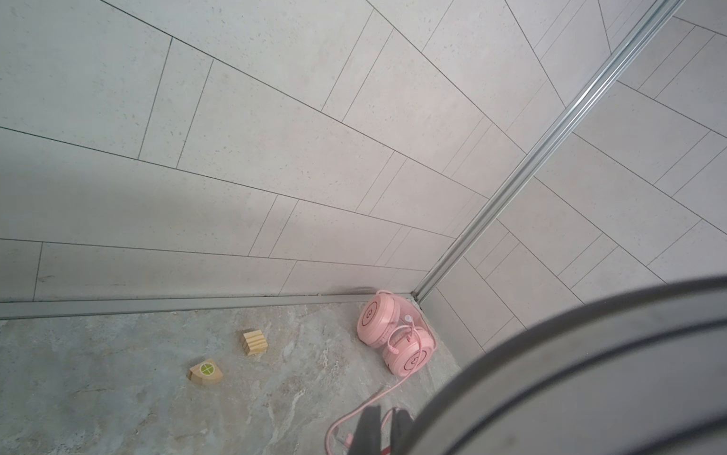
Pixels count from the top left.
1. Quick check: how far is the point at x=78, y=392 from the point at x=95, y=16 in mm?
Between the point at x=78, y=392 and the point at x=95, y=16, the distance is 344 mm.
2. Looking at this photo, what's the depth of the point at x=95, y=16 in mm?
The estimated depth of the point at x=95, y=16 from the camera is 285 mm.
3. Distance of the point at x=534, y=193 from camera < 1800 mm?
Yes.
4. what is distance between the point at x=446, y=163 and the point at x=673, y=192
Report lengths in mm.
As the crow flies, the point at x=446, y=163 to the point at x=673, y=192 is 445 mm.
